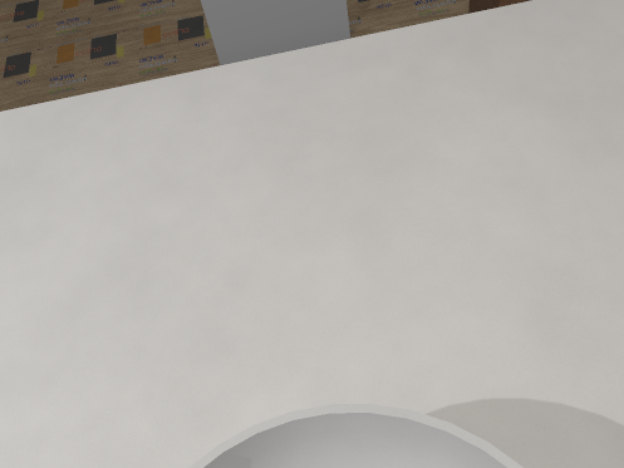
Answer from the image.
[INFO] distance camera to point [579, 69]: 0.358 m
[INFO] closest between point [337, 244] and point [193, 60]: Point [337, 244]
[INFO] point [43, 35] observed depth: 1.926 m
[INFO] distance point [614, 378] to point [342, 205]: 0.134 m
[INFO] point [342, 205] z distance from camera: 0.328 m
